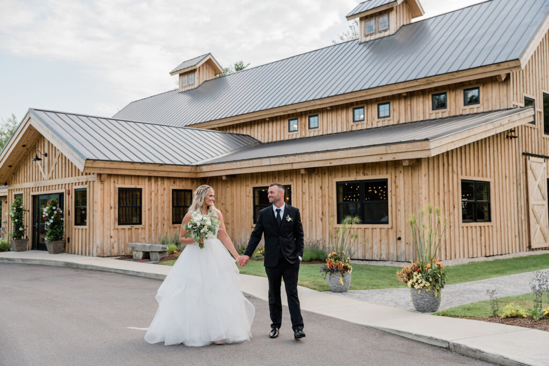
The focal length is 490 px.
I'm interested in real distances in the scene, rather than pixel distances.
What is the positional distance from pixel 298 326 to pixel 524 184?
1392cm

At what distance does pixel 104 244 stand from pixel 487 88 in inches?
530

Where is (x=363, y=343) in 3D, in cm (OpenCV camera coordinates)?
(109, 198, 609)

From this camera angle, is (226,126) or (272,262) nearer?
(272,262)

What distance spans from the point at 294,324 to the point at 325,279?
472 centimetres

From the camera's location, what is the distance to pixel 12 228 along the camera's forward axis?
20578mm

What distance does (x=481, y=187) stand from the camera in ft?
50.8

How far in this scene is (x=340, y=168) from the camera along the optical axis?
602 inches

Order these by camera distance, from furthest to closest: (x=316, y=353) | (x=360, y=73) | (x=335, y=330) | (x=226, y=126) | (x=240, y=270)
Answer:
(x=226, y=126), (x=360, y=73), (x=240, y=270), (x=335, y=330), (x=316, y=353)

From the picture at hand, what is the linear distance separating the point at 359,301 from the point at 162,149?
12.3 m

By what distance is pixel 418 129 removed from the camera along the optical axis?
14914 millimetres

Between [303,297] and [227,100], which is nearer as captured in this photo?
[303,297]

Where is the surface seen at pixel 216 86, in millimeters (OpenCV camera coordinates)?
(-3473, -5777, 29531)

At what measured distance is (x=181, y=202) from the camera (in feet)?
61.9

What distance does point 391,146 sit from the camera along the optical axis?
13.0 metres

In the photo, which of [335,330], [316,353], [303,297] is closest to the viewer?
[316,353]

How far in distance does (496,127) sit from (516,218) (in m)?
4.33

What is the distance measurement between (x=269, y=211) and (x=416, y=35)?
16658mm

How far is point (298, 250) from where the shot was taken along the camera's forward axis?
6.33 m

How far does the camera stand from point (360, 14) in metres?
22.4

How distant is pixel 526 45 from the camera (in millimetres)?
15148

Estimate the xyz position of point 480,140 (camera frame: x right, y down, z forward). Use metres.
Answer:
(6.48, -1.34, 15.59)

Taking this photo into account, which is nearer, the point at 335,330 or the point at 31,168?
the point at 335,330
